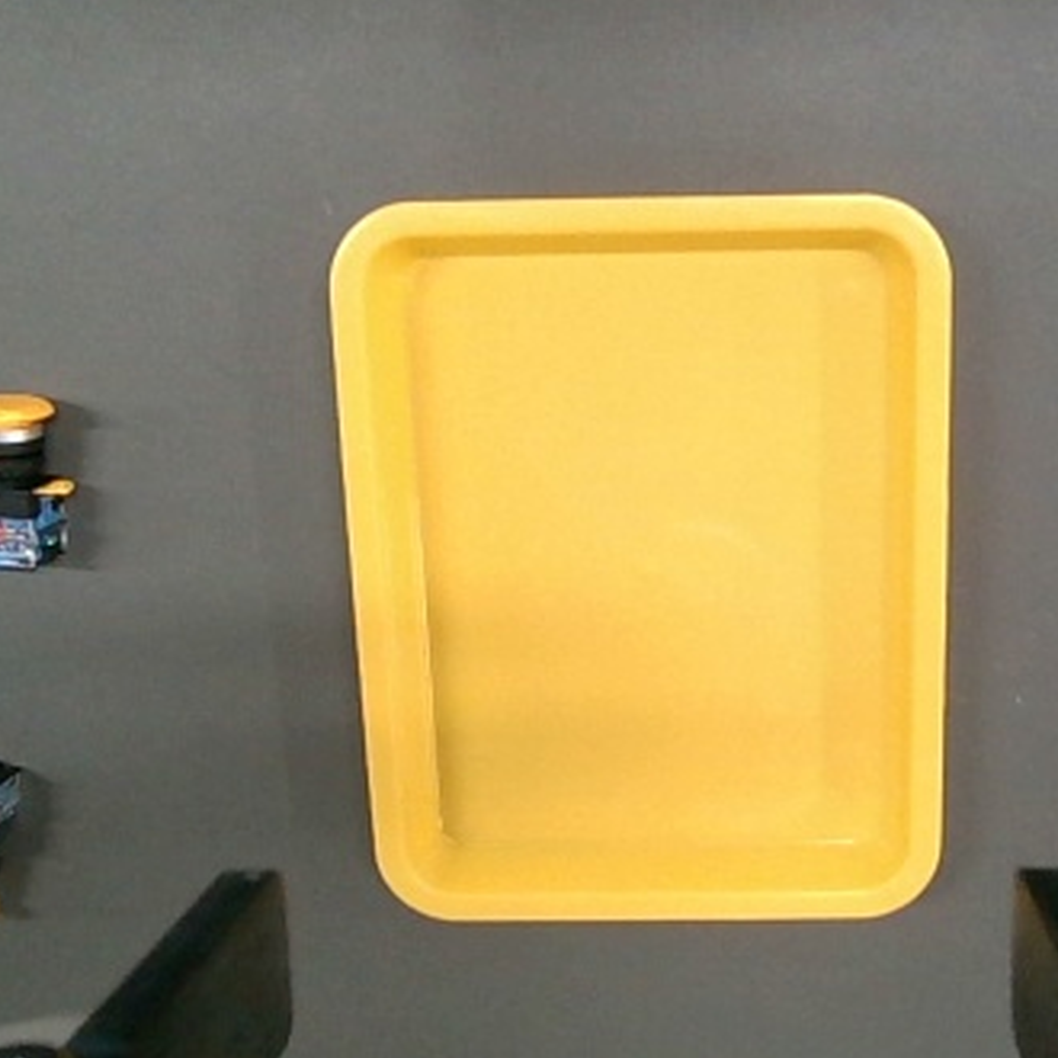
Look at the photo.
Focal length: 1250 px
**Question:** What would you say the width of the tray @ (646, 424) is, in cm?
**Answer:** roughly 26.2 centimetres

